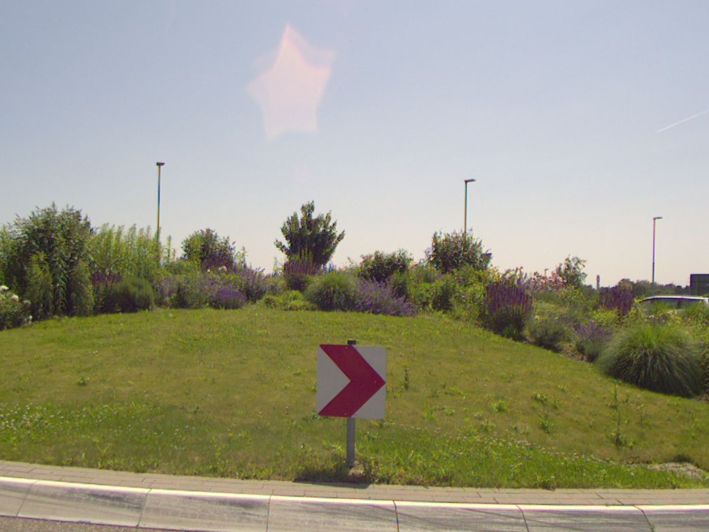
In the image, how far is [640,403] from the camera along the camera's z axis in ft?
27.0

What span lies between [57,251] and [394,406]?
308 inches

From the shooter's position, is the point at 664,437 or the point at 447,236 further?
the point at 447,236

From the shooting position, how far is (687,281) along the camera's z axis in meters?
78.9

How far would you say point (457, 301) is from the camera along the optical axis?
1344 cm

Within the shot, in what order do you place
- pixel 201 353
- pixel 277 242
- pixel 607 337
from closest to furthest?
pixel 201 353 → pixel 607 337 → pixel 277 242

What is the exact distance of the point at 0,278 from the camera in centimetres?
1201

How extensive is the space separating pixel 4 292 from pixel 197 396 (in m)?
5.88

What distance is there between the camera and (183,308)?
11.5 meters

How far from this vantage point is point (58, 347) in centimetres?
886

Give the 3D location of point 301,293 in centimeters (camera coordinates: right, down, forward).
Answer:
(-101, 48, 1324)

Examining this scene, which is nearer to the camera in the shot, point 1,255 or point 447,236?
point 1,255

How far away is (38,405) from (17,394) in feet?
2.66

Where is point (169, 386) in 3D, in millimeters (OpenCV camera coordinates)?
(-1915, 1192, 7250)

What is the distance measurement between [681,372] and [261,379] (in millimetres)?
5098

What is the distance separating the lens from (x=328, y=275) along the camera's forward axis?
43.8ft

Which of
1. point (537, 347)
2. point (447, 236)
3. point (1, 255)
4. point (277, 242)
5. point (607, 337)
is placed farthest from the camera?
point (277, 242)

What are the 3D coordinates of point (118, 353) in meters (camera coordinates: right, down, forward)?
(-2.90, 1.04, 8.55)

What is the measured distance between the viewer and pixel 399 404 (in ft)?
23.3

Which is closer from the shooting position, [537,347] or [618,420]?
[618,420]

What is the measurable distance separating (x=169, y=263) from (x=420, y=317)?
22.2 ft

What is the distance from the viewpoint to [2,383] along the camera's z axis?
718 cm

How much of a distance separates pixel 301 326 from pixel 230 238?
35.3ft
